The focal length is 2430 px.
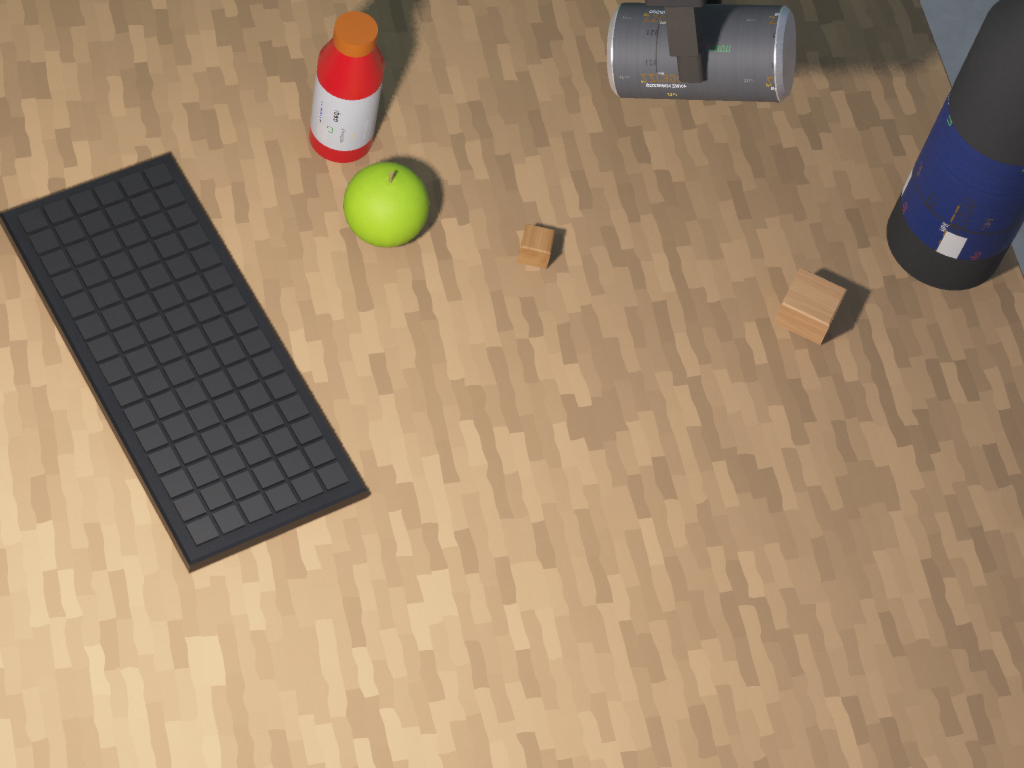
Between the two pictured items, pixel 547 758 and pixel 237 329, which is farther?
pixel 237 329

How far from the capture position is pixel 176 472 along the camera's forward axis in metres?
1.592

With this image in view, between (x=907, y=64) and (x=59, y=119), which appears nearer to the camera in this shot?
(x=59, y=119)

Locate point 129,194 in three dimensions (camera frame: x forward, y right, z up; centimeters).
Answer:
(169.9, -26.7, 13.2)

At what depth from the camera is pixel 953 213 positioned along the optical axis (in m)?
1.708

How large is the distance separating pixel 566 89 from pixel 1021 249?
1241 millimetres

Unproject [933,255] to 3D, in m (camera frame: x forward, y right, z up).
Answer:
(1.752, 0.303, 0.093)

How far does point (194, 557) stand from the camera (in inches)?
61.65

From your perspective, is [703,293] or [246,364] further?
[703,293]

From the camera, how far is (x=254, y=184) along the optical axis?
1.740 metres

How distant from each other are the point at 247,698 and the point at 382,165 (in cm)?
39.5

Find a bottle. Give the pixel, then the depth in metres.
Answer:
(347, 90), 1.688 metres

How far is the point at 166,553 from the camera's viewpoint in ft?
5.184

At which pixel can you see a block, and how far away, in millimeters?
[810,306], 1722 millimeters

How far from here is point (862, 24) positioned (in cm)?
190.1

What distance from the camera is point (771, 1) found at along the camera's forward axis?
1900 millimetres

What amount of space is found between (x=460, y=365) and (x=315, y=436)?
12.5cm

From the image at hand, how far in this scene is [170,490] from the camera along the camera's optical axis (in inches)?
62.40

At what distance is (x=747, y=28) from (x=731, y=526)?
1.108ft
